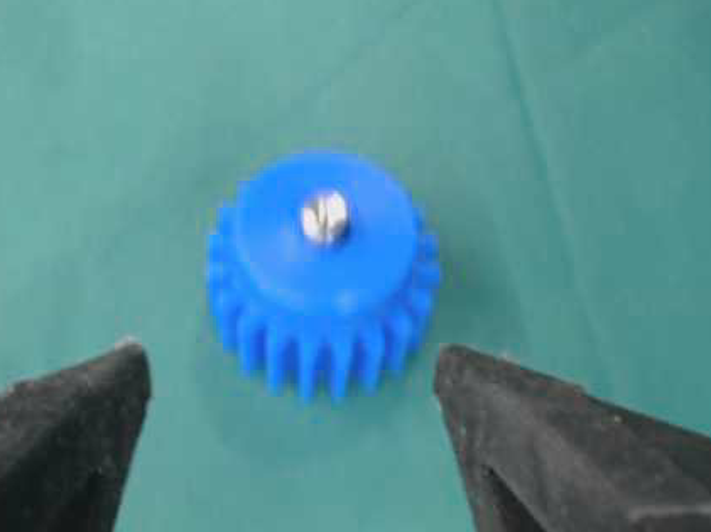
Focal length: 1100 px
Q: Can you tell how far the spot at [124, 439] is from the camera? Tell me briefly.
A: Looks like 14 centimeters.
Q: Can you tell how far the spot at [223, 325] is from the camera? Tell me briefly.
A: Looks like 30 centimeters.
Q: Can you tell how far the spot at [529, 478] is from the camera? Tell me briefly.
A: Looks like 12 centimeters.
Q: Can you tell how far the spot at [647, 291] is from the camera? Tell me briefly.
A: Looks like 34 centimeters.
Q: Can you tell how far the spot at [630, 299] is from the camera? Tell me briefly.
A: Looks like 34 centimeters.
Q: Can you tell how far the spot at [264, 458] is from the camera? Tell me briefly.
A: Looks like 30 centimeters.
